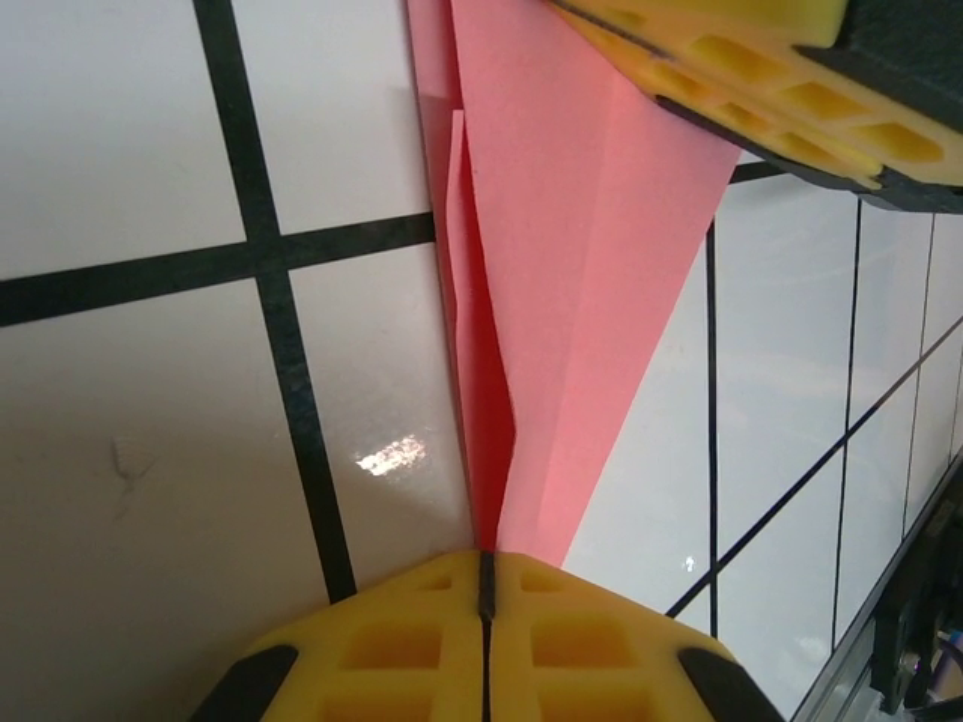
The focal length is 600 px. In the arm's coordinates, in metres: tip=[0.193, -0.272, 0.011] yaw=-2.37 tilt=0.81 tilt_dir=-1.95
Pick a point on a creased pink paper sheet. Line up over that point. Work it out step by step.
Creased pink paper sheet: pixel (577, 194)
Going straight down, the gripper lands at: (473, 573)
Offset right in the picture ≈ 0.020 m
Offset up in the picture ≈ 0.060 m
Picture right, in the arm's axes = (cos(yaw), sin(yaw)) = (cos(-2.37), sin(-2.37)) = (-0.717, -0.697)
Picture up, in the arm's axes = (-sin(yaw), cos(yaw)) = (0.697, -0.717)
Move = offset right × picture right + offset up × picture up = 0.020 × (-0.717, -0.697) + 0.060 × (0.697, -0.717) = (0.027, -0.057) m
New position = tip + move = (0.193, -0.272) + (0.027, -0.057) = (0.220, -0.329) m
Length of the move = √(0.027² + (-0.057)²) = 0.063 m
Lined up already (within 0.02 m)? 0.063 ≥ 0.02, so no
